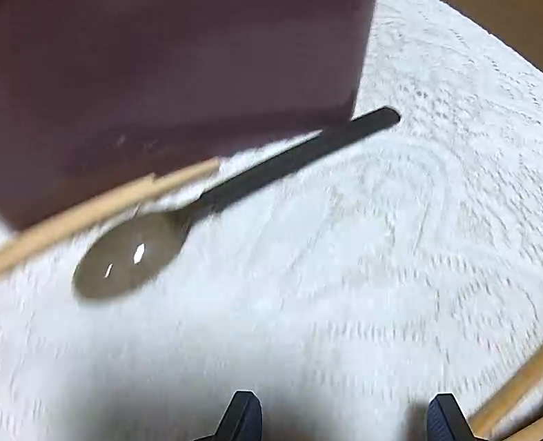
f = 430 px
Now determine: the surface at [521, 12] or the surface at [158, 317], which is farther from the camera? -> The surface at [521, 12] is more distant.
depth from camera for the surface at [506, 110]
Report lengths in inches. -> Somewhere near 8.4 inches.
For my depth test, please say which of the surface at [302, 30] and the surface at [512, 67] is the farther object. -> My answer is the surface at [512, 67].
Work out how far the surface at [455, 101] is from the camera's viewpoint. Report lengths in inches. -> About 8.5 inches from the camera.
